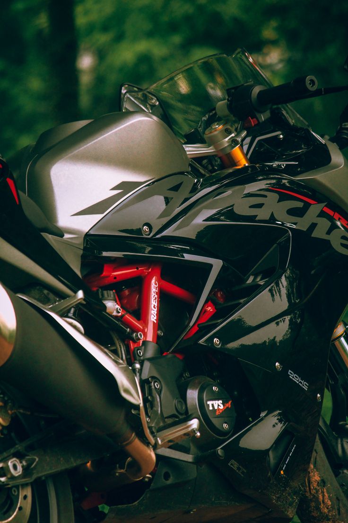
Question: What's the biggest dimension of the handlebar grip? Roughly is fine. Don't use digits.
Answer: Fourteen centimetres

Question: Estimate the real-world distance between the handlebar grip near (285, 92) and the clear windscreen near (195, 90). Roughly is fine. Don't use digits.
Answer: Twenty-eight centimetres

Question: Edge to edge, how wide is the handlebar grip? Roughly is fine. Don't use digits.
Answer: Four centimetres

